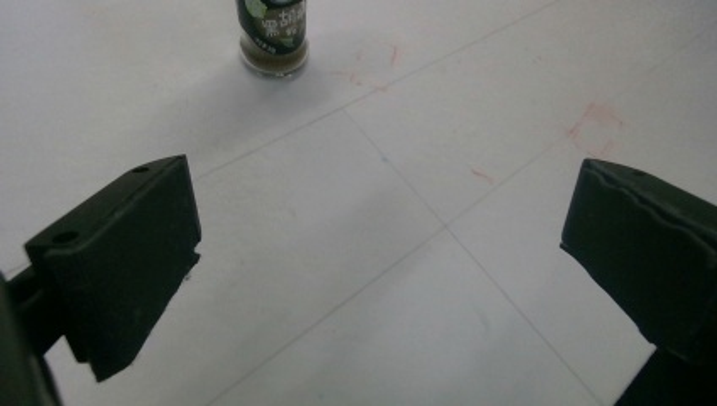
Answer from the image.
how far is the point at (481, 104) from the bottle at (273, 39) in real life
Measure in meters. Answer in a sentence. Measured point to point, the bottle at (273, 39) and the point at (481, 104) are 0.134 metres apart.
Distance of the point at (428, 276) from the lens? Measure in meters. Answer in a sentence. The range from the camera to the point at (428, 276) is 0.180 metres.
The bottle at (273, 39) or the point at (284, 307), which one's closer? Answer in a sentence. Of the two, the point at (284, 307) and the bottle at (273, 39), the one nearest the camera is the point at (284, 307).
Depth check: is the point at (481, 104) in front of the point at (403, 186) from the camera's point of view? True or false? false
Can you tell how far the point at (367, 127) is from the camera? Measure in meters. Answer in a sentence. The camera sees the point at (367, 127) at a depth of 0.215 metres.
